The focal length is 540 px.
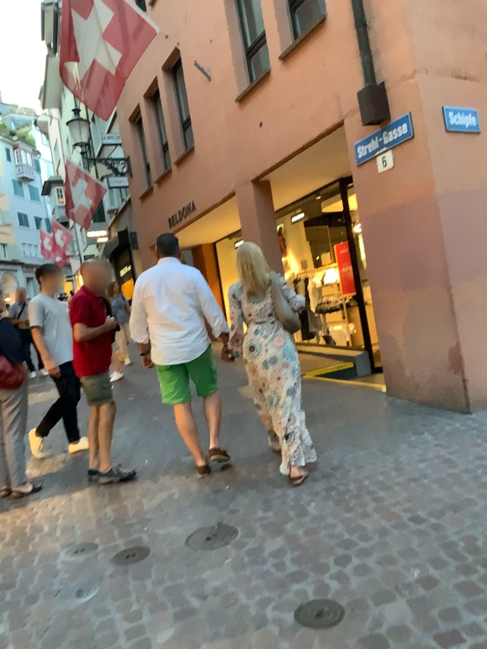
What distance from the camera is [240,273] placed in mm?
3824

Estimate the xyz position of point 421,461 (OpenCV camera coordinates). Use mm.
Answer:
(1180, 951, 3566)

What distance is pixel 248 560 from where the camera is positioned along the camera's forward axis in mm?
2631

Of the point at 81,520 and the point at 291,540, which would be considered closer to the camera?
the point at 291,540

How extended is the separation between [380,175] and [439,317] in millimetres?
1338

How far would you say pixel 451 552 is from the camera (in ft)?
7.97

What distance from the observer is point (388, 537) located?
2639mm

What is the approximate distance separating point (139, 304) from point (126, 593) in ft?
6.50

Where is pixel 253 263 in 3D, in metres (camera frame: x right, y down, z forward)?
(0.08, -0.38, 3.78)

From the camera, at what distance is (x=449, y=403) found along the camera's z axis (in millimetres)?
4609

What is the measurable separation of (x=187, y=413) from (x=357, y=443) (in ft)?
4.32

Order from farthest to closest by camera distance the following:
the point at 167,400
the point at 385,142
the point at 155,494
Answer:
the point at 385,142, the point at 167,400, the point at 155,494

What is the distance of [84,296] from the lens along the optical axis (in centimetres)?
417

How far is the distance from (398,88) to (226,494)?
358 cm

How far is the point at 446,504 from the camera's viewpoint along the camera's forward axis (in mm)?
2896

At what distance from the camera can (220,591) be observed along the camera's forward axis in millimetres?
2402

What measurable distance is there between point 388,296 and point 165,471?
99.3 inches

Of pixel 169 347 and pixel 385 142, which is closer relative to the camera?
pixel 169 347

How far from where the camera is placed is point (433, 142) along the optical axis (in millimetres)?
4480

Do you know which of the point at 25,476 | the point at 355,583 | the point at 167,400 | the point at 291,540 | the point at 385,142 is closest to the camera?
the point at 355,583

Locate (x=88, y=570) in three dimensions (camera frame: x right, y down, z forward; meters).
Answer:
(-0.79, 1.30, 2.77)

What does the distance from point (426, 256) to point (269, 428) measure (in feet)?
6.78

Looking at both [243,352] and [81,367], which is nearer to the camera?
[243,352]
